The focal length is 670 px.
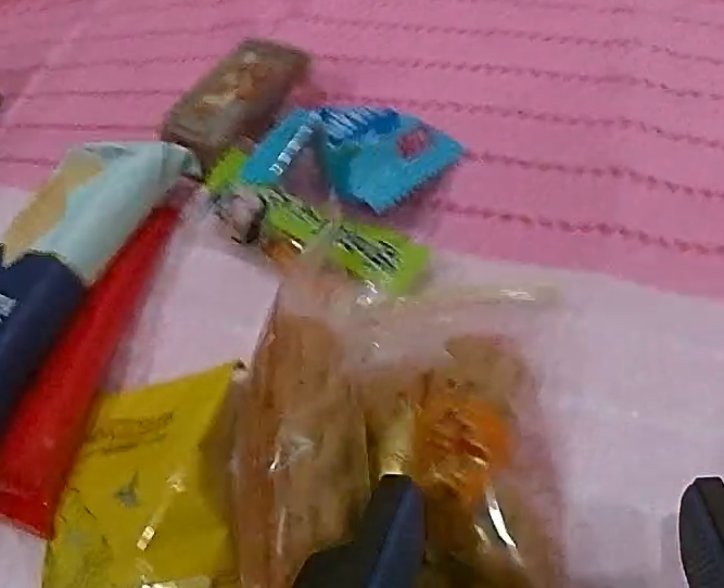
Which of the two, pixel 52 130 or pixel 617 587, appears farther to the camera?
pixel 52 130

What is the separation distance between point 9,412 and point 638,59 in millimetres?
217

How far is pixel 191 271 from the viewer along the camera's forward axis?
0.203 metres

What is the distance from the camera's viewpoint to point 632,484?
0.438ft

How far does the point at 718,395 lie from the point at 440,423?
66 mm

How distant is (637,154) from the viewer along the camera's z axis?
0.178 meters

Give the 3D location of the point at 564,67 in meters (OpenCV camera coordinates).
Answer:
(0.064, -0.076, 0.204)

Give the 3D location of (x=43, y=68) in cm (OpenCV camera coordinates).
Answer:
(-17.7, -11.6, 31.5)

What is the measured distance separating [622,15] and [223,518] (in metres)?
0.206

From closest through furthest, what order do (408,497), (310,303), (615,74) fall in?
(408,497) → (310,303) → (615,74)

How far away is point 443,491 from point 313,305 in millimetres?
45

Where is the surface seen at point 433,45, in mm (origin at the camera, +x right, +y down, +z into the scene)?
(22, -89, 228)

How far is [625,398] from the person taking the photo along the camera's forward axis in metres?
0.144

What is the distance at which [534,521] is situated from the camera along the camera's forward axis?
120mm

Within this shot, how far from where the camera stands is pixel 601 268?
0.163 meters

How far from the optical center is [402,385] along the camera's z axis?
0.139 meters

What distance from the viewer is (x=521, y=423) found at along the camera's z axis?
0.135 meters

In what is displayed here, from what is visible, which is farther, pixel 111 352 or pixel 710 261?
pixel 111 352

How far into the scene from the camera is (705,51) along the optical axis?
19.3cm

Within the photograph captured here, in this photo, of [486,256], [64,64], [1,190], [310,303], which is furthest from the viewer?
[64,64]

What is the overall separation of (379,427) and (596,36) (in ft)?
0.521

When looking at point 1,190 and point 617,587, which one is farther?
point 1,190

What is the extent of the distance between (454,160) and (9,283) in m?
0.137
